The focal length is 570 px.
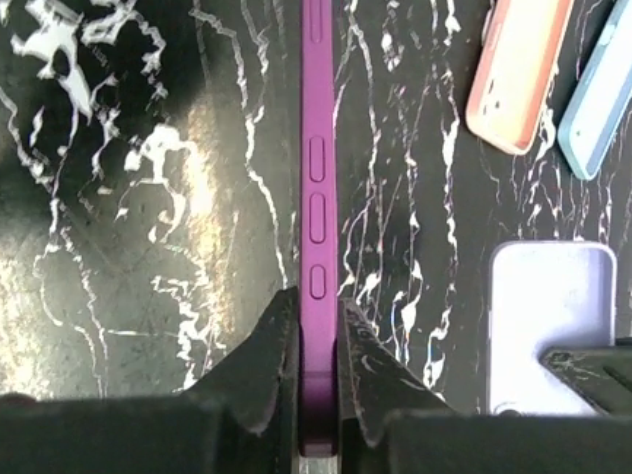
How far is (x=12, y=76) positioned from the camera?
18.2cm

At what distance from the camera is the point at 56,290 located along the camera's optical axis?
0.208 m

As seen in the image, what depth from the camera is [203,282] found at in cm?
25.0

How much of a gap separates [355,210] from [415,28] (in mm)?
104

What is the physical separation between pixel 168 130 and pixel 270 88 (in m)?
0.052

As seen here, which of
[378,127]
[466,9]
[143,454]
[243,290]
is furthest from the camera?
[466,9]

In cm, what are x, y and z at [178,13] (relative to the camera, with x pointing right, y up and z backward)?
(-5.2, 8.4, -21.4)

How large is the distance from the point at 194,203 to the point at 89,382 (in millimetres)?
82

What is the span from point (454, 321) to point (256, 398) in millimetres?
334

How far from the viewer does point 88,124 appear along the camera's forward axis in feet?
0.662

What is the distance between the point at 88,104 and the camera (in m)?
0.200

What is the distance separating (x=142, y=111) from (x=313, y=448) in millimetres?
152

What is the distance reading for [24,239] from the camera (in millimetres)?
196

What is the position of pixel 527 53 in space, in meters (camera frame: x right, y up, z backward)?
(0.143, 0.124, -0.377)

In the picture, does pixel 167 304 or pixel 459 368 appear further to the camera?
pixel 459 368

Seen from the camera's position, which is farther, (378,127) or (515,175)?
(515,175)

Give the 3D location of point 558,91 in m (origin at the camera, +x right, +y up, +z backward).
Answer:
(0.185, 0.112, -0.427)

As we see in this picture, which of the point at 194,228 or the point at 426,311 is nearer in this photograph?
the point at 194,228

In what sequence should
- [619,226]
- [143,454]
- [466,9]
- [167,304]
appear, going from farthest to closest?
[619,226] → [466,9] → [167,304] → [143,454]

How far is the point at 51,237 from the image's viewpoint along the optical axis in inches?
7.96

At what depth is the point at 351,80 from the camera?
0.923 ft

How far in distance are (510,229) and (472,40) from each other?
0.494 ft

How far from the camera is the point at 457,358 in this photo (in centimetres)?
41.3
